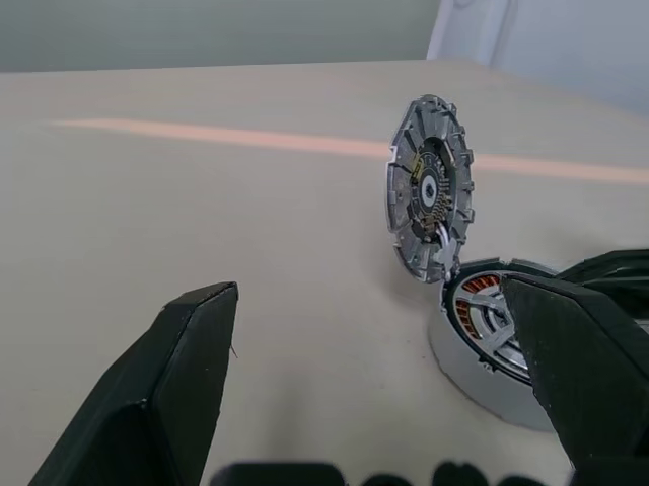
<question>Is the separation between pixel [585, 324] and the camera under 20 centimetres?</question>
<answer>yes</answer>
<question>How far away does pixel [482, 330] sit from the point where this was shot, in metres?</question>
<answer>0.17 metres</answer>
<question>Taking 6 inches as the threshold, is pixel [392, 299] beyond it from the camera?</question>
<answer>yes</answer>
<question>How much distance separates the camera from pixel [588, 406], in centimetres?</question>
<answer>7 centimetres</answer>
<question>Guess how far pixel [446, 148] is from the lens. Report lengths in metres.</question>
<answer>0.19 metres</answer>
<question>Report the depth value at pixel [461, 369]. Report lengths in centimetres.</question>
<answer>17 centimetres</answer>
